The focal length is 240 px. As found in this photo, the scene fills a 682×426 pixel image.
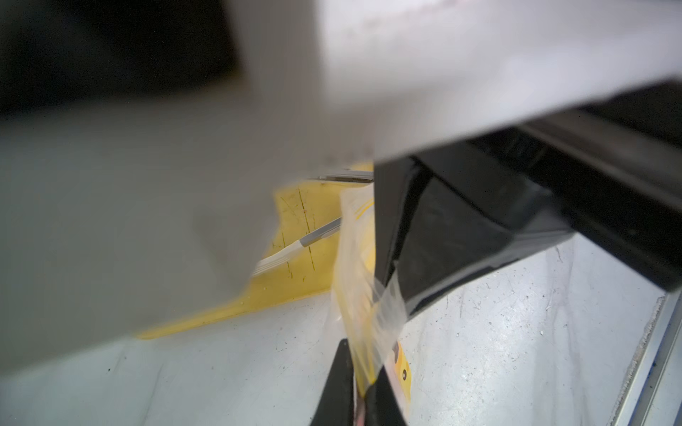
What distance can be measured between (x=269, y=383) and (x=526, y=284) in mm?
285

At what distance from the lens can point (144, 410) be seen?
9.11 inches

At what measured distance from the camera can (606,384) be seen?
228mm

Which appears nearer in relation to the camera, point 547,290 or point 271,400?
point 271,400

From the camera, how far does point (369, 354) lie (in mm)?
83

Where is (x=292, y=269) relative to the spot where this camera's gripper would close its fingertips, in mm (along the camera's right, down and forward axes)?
(-66, 9, 174)

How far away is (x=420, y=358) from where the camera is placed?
0.240m

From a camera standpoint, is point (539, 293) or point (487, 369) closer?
point (487, 369)

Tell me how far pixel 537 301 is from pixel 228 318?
12.99 inches

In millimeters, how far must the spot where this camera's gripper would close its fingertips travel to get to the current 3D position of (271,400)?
197

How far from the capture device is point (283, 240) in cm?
28.0

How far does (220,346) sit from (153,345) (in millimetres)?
71

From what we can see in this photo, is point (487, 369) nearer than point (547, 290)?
Yes

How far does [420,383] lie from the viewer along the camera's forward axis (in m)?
0.233

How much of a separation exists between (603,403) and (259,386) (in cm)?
32.8

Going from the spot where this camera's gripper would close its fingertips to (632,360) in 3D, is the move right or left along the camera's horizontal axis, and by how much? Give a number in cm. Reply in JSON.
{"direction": "right", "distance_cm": 27.6}

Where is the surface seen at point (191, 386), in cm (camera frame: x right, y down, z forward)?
(-15.9, 16.0, 23.7)

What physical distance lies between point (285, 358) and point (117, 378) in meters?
0.171

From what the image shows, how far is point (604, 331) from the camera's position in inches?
9.55

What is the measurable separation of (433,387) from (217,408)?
21.0cm

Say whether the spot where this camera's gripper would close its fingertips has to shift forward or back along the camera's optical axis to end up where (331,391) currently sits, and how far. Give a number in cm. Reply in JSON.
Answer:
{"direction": "back", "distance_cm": 2.7}

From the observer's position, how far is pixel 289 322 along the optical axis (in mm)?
254

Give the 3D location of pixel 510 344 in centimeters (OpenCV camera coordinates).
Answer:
(16.1, 12.4, 24.2)

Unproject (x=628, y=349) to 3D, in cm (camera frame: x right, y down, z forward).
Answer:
(27.6, 12.7, 23.7)

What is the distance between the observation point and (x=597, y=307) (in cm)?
25.0
